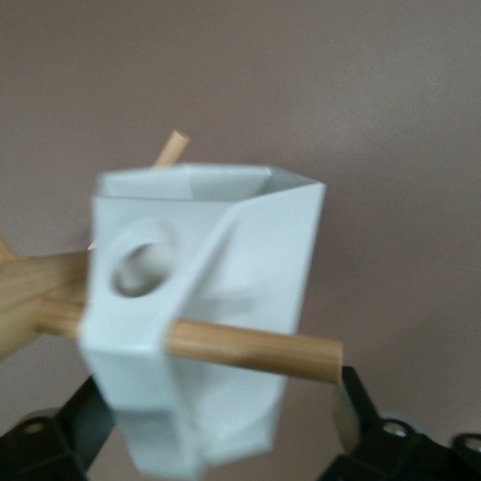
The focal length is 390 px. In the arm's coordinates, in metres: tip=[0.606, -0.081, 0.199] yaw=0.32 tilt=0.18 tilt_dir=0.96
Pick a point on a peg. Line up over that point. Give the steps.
Peg: pixel (258, 346)
Where the gripper would land: (226, 391)
Error right in the image ≈ 0.002 m
Error up in the image ≈ 0.037 m
Image right, in the arm's axes = (cos(yaw), sin(yaw)) = (cos(0.32), sin(0.32)) = (0.949, 0.315)
Image up, in the arm's axes = (-sin(yaw), cos(yaw)) = (-0.315, 0.949)
Move = error right · image right + error up · image up = 0.002 · (0.949, 0.315) + 0.037 · (-0.315, 0.949) = (-0.010, 0.036) m
Goal = tip + move = (0.606, -0.081) + (-0.010, 0.036) = (0.596, -0.045) m
Length of the move = √((-0.010)² + 0.036²) = 0.037 m
Lined up already (within 0.02 m)? 0.037 ≥ 0.02, so no
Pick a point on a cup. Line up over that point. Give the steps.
Cup: pixel (248, 251)
Where the gripper would land: (226, 391)
Error right in the image ≈ 0.005 m
Error up in the image ≈ 0.059 m
Image right, in the arm's axes = (cos(yaw), sin(yaw)) = (cos(0.32), sin(0.32)) = (0.949, 0.315)
Image up, in the arm's axes = (-sin(yaw), cos(yaw)) = (-0.315, 0.949)
Move = error right · image right + error up · image up = 0.005 · (0.949, 0.315) + 0.059 · (-0.315, 0.949) = (-0.014, 0.058) m
Goal = tip + move = (0.606, -0.081) + (-0.014, 0.058) = (0.592, -0.023) m
Length of the move = √((-0.014)² + 0.058²) = 0.060 m
Lined up already (within 0.02 m)? 0.060 ≥ 0.02, so no
